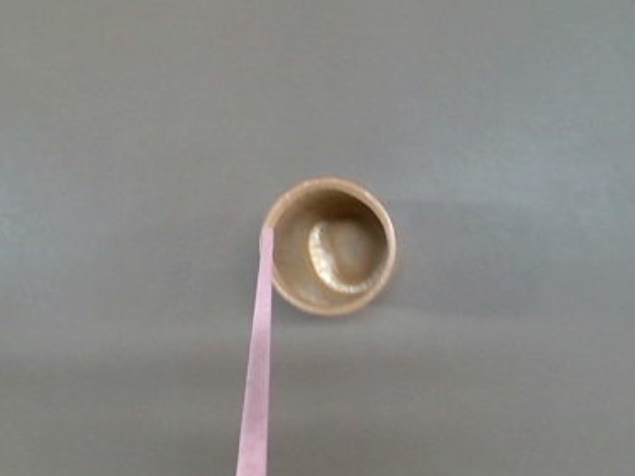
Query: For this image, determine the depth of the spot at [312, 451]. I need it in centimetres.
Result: 51.3 cm
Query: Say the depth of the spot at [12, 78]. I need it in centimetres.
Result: 56.6 cm
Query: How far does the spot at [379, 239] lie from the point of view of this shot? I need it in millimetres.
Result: 498 mm
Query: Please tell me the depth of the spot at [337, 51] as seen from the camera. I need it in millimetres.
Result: 516 mm
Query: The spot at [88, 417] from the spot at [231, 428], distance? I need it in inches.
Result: 5.1 in
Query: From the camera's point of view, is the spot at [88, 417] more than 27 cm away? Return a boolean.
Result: True
